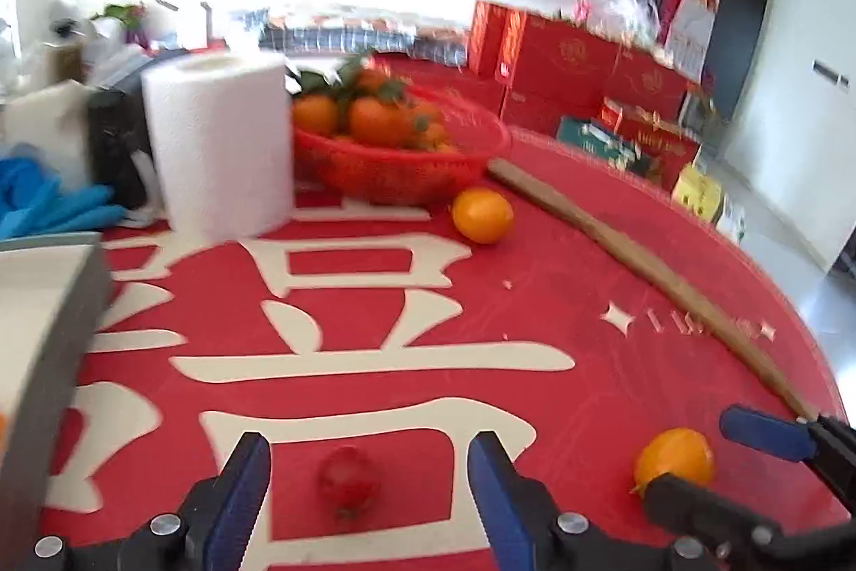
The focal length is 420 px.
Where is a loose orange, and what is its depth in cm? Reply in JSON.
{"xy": [483, 215], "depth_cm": 23.2}
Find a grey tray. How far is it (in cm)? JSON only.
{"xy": [56, 340], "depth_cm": 13.7}
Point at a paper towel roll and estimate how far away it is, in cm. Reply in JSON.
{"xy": [221, 141], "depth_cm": 18.7}
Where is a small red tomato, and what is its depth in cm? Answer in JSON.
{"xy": [348, 482], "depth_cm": 13.0}
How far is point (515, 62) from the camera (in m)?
1.11
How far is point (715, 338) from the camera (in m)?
0.22
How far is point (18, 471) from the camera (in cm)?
10.2
